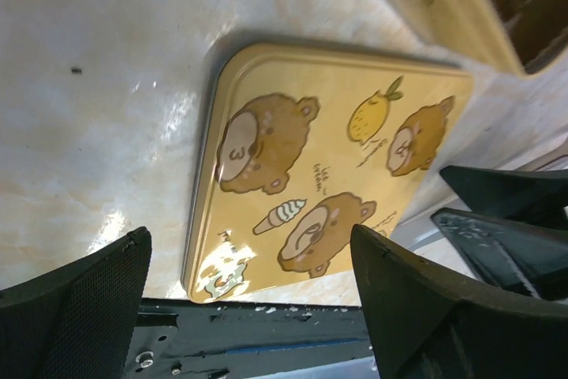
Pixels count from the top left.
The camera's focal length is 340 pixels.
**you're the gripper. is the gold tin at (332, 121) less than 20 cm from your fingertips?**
yep

